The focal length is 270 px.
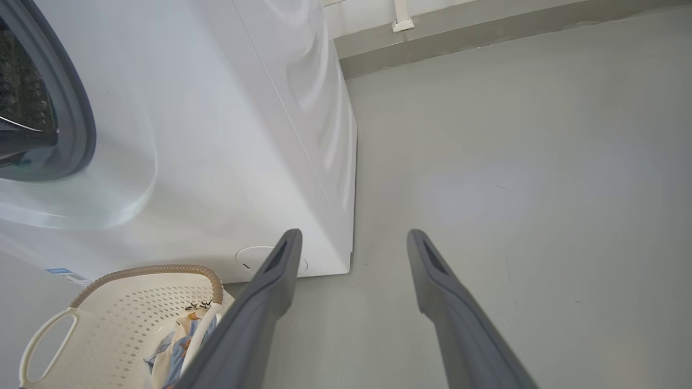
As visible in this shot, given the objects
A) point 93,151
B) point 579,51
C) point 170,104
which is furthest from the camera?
point 579,51

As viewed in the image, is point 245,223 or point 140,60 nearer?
point 140,60

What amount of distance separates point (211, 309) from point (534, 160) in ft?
1.868

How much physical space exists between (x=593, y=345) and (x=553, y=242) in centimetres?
13.8

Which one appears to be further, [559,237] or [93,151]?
[559,237]

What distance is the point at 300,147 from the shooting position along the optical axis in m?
0.299

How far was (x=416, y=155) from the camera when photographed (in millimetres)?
581

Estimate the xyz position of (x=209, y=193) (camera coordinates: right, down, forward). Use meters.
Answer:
(-0.152, -0.001, 0.290)

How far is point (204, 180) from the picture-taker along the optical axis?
0.905ft

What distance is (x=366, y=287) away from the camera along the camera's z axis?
0.427 meters

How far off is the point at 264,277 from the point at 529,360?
1.229 ft

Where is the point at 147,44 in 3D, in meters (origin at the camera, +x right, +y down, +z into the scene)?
(-0.135, -0.101, 0.173)

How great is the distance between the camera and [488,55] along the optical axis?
757mm

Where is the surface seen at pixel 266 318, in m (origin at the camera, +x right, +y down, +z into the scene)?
(-0.022, 0.034, 0.072)

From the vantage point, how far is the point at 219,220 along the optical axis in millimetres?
328

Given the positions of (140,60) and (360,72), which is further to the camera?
(360,72)

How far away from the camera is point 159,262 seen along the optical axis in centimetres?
42.2

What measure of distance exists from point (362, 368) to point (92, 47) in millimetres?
441

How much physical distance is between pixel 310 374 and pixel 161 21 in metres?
0.424

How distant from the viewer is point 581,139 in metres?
0.482

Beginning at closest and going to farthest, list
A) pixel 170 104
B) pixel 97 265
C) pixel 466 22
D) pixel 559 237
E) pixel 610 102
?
pixel 170 104
pixel 559 237
pixel 97 265
pixel 610 102
pixel 466 22

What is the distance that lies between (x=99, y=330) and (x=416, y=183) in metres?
0.607

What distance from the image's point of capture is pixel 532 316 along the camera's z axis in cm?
33.5
